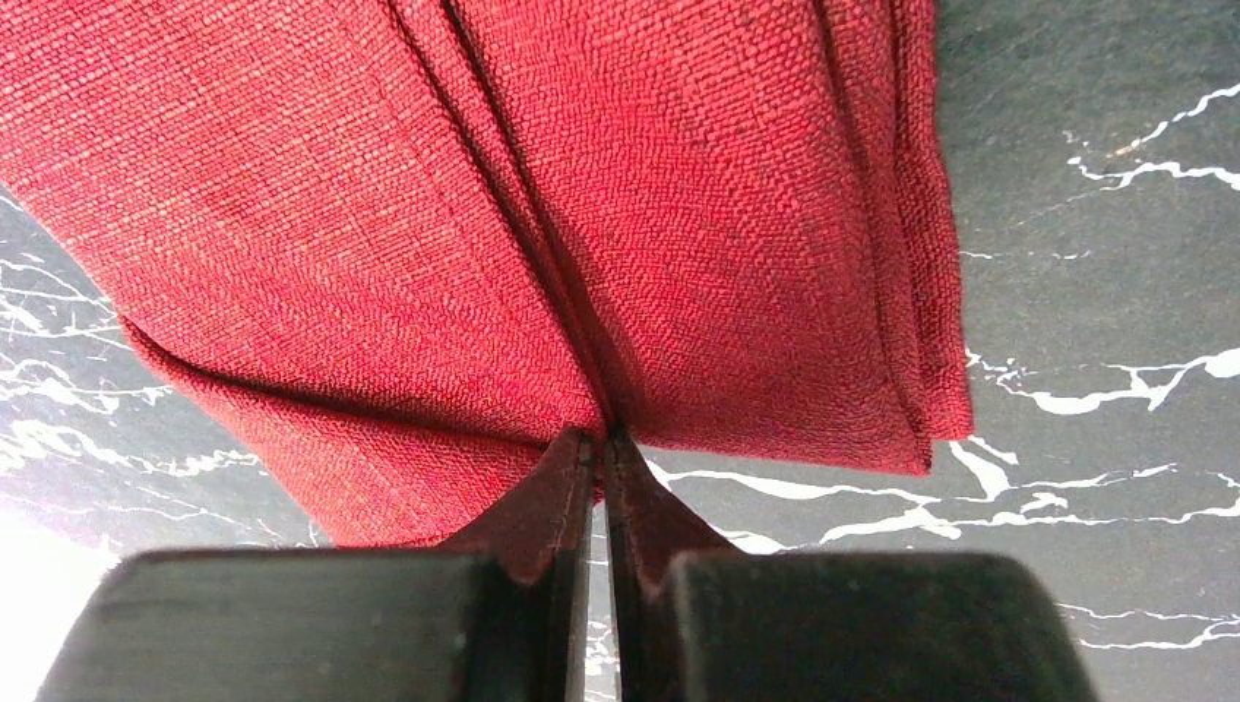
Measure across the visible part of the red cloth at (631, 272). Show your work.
Physical size ≈ 15.5 cm
Opposite edges: (89, 272), (958, 272)
Size in pixels = 958 - 89 = 869 px
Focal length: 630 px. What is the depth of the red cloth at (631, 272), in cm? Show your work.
Depth = focal length · physical size / size in pixels = 630 · 15.5 / 869 = 11.2 cm
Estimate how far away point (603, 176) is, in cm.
9.9
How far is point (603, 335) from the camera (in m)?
0.119
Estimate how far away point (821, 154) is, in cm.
8.7
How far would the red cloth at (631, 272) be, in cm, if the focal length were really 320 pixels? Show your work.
Depth = focal length · physical size / size in pixels = 320 · 15.5 / 869 = 5.7 cm
